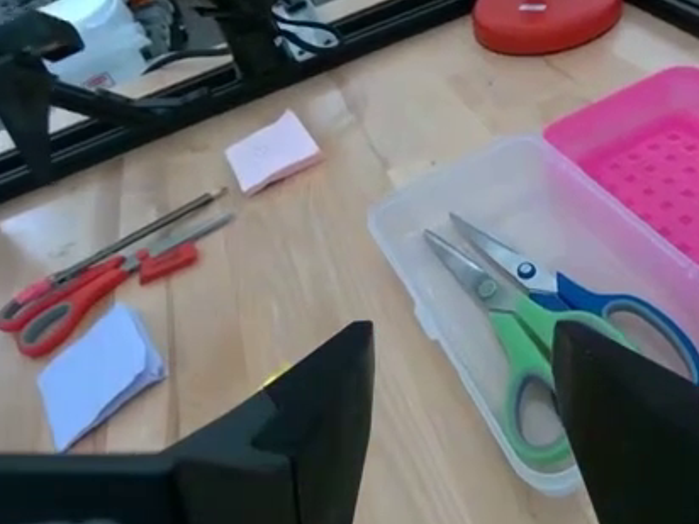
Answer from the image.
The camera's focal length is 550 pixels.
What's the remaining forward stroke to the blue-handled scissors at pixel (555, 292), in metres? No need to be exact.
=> 0.19
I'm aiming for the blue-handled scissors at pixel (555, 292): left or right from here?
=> right
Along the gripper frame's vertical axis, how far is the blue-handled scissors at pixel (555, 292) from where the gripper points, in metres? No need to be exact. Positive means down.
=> 0.08
